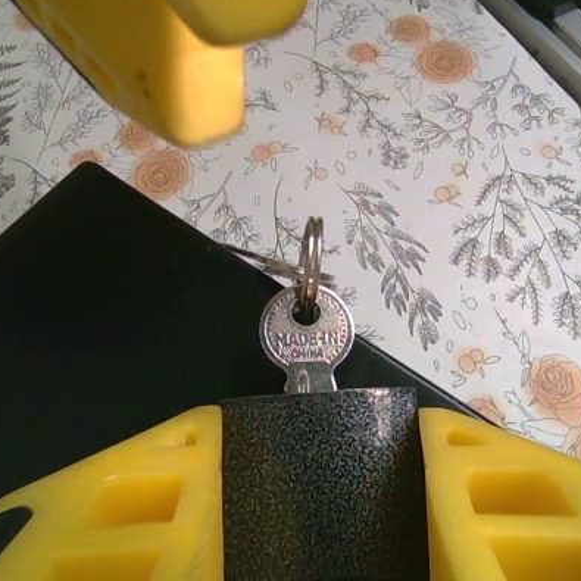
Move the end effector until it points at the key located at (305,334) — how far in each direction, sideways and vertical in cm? left 0.3 centimeters / up 1.3 centimeters
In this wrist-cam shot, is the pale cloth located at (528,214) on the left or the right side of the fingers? right
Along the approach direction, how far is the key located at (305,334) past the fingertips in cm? ~1.0 centimeters
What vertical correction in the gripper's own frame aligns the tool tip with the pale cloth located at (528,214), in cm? down 6.0 centimeters
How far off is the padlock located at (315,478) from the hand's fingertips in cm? ~1.2 centimeters
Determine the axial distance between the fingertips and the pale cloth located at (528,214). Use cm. ~22.1 centimeters
